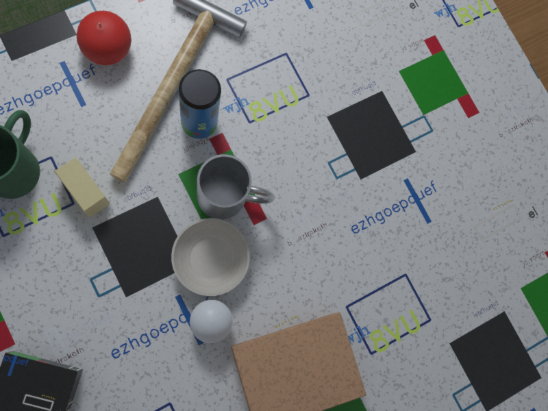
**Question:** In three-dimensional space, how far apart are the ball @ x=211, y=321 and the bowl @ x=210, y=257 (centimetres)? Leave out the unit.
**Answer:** 10.3

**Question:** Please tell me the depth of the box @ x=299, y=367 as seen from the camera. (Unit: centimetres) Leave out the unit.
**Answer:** 80.9

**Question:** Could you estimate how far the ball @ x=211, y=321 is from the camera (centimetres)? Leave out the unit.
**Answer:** 78.3

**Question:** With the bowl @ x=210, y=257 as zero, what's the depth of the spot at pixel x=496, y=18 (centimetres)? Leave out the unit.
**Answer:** 13.4

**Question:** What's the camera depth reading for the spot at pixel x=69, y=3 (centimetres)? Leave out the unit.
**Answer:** 113.4

